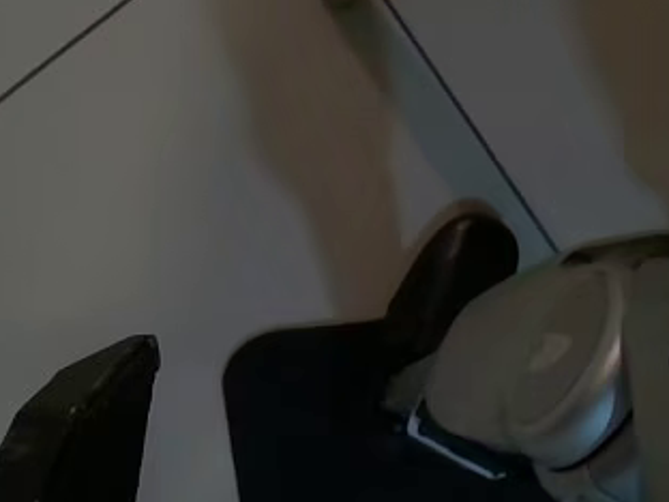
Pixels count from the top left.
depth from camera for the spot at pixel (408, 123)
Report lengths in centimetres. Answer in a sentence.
The spot at pixel (408, 123) is at a depth of 61.9 cm.
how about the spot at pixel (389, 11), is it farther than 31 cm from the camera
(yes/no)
yes
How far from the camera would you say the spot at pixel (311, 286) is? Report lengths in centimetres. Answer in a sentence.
Relative to the camera, the spot at pixel (311, 286) sits at a depth of 63.5 cm.
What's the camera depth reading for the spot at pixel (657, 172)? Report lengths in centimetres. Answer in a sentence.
The range from the camera to the spot at pixel (657, 172) is 63.9 cm.
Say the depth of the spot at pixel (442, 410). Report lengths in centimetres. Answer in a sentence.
Seen from the camera, the spot at pixel (442, 410) lies at a depth of 45.6 cm.
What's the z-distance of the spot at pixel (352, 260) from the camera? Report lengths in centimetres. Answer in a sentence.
The spot at pixel (352, 260) sits 63.5 cm from the camera.
